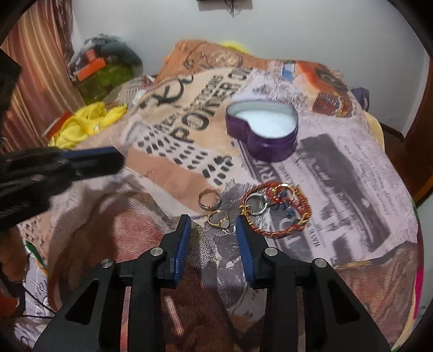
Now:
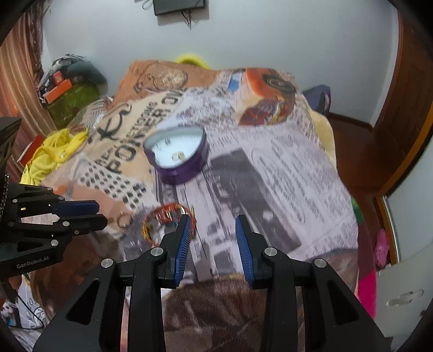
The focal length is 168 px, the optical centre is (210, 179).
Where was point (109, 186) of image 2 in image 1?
[179, 155]
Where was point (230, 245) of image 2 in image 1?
[345, 231]
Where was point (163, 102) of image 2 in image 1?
[230, 77]
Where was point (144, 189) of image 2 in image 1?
[230, 163]
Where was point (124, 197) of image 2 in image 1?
[204, 169]
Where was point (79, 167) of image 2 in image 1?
[135, 130]
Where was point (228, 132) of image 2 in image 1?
[308, 116]
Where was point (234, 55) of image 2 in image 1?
[277, 47]
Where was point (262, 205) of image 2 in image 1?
[358, 192]
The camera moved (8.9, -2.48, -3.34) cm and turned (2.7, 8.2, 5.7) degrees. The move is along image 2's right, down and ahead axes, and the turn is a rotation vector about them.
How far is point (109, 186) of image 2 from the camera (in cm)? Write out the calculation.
In image 1: (179, 155)
Lens distortion: too large to triangulate
Depth ≈ 22.4 cm
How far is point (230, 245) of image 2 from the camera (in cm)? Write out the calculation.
In image 1: (345, 231)
Lens distortion: too large to triangulate
Depth ≈ 15.8 cm
